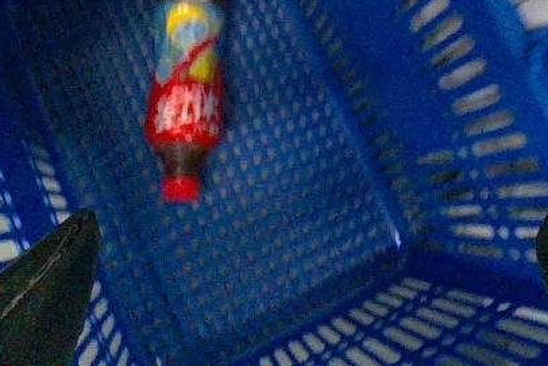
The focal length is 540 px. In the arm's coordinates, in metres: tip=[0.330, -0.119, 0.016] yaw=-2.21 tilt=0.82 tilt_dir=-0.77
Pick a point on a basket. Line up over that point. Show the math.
Basket: pixel (416, 91)
Spot straight below the gripper: (210, 260)
Offset right in the image ≈ 0.137 m
Offset up in the image ≈ 0.119 m
Image right, in the arm's axes = (cos(yaw), sin(yaw)) = (cos(-2.21), sin(-2.21)) = (-0.597, -0.803)
Image up, in the arm's axes = (-sin(yaw), cos(yaw)) = (0.803, -0.597)
Move = offset right × image right + offset up × image up = 0.137 × (-0.597, -0.803) + 0.119 × (0.803, -0.597) = (0.014, -0.181) m
Goal = tip + move = (0.330, -0.119) + (0.014, -0.181) = (0.344, -0.300) m
Distance to move = √(0.014² + (-0.181)²) = 0.182 m
Lined up before the move (within 0.02 m)? 0.182 ≥ 0.02, so no
